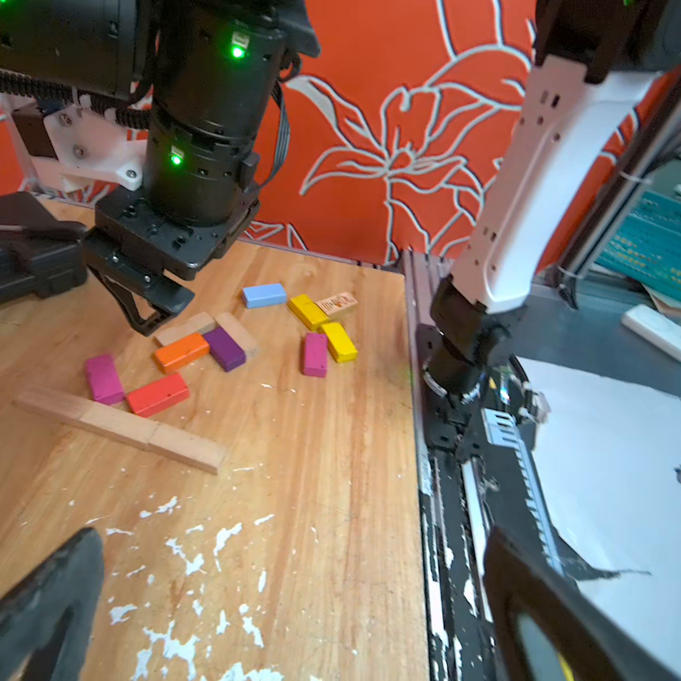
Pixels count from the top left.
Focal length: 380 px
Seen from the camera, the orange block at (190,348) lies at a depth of 475 mm.
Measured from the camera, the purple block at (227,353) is 476 mm away.
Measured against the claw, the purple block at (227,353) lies left.
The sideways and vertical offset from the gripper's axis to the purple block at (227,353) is 81 mm to the left and 153 mm down.
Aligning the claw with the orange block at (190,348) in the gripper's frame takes 128 mm to the left and 147 mm down.
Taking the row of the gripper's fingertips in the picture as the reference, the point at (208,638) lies below it.
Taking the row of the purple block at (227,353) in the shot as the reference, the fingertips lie below it.
